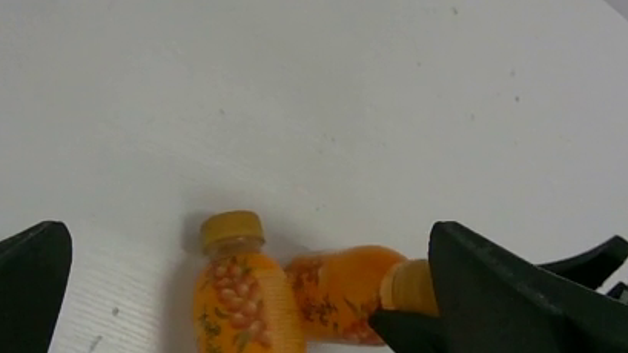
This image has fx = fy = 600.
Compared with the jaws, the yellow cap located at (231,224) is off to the left.
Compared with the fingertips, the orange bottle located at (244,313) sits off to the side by 1cm to the left.
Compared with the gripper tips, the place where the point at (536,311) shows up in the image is lower.
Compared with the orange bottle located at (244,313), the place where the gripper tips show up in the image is higher.
